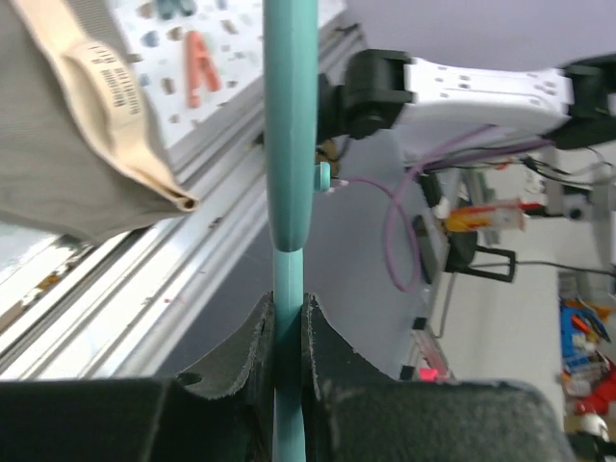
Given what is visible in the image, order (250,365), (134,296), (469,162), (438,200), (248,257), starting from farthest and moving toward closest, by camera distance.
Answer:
(438,200)
(469,162)
(248,257)
(134,296)
(250,365)

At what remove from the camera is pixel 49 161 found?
10.42 inches

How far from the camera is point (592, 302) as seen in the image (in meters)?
2.340

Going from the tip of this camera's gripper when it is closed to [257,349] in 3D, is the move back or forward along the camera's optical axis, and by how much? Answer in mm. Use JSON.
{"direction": "back", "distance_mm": 61}

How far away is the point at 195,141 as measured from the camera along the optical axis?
37.4cm

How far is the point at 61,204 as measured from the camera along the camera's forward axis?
26.8 cm

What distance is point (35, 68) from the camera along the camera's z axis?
0.857 feet

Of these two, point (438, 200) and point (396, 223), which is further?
point (438, 200)

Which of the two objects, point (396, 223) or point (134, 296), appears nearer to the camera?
point (134, 296)

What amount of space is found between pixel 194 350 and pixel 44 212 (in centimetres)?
16.8

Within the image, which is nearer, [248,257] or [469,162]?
[248,257]

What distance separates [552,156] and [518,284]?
79.93 inches

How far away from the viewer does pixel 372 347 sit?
614 mm

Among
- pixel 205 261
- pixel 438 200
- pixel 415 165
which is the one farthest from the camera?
pixel 438 200

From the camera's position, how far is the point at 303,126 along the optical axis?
93 millimetres

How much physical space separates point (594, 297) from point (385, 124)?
103.22 inches

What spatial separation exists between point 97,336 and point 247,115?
281 mm

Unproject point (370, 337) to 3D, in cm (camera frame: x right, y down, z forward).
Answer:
(9.1, 16.8, 61.1)

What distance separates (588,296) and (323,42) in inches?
101.43

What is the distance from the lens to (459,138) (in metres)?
0.718

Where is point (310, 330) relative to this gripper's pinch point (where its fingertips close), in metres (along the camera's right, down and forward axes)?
(0.007, 0.001, -0.048)

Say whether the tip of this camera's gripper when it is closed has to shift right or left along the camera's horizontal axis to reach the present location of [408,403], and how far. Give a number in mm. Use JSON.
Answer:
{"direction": "right", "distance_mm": 16}

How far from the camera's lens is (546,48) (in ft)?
1.979

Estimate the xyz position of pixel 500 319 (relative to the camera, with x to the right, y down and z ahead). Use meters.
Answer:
(1.185, 0.541, 2.376)

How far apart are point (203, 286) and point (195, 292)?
0.033 ft

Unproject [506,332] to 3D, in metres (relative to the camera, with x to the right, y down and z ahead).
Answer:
(1.191, 0.608, 2.302)

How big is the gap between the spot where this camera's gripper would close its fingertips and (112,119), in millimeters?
217
